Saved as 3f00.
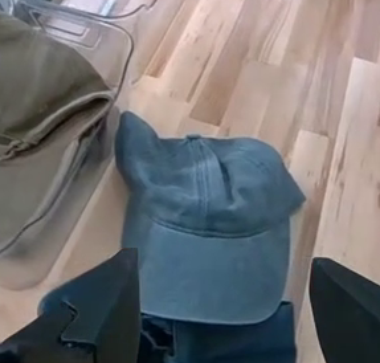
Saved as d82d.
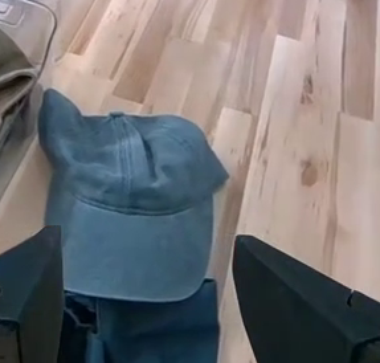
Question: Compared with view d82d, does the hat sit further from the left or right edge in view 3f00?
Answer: Left

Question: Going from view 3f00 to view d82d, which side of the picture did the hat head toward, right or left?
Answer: Left

